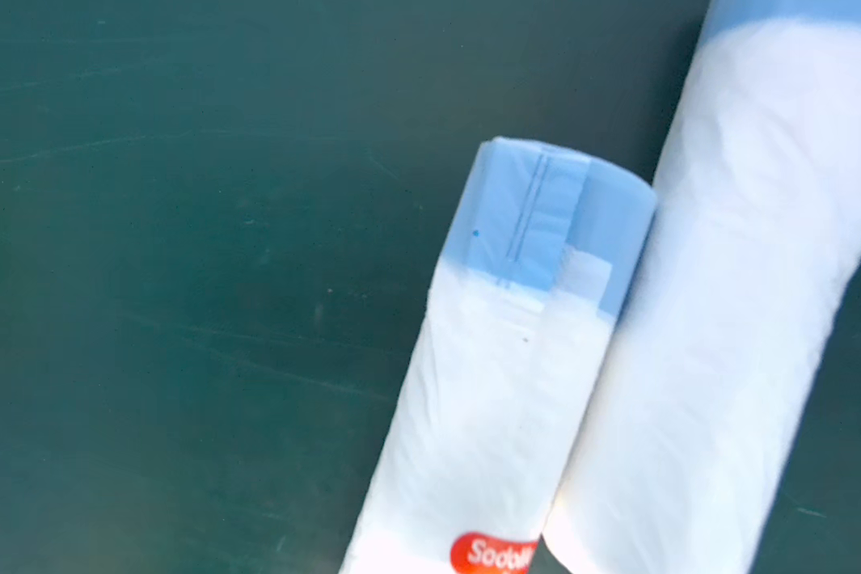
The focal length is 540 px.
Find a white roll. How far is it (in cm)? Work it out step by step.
Location: (462, 428)
Edge pixels: (381, 454), (546, 513)
Apparent size = sqrt((546 - 381)**2 + (513 - 454)**2) = 175 px
True size ~ 3.9 cm
Distance from the camera = focal length * true size / apparent size = 540 * 3.9 / 175 = 12.0 cm
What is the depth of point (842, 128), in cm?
10.9
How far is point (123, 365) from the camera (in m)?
0.17
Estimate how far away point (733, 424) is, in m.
0.12
